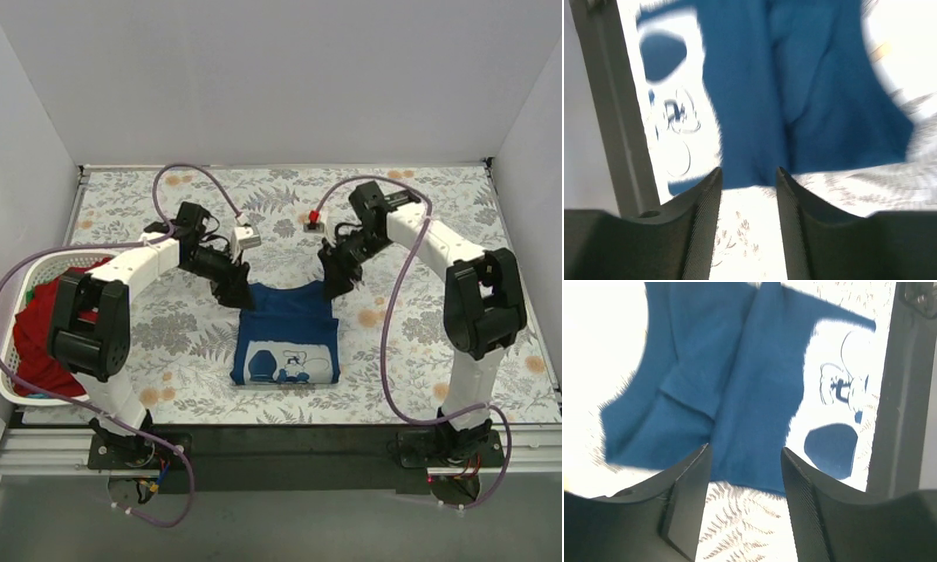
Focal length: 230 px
The remaining forward travel before the fingers are even with the shirt at (809, 87) is 9 centimeters.
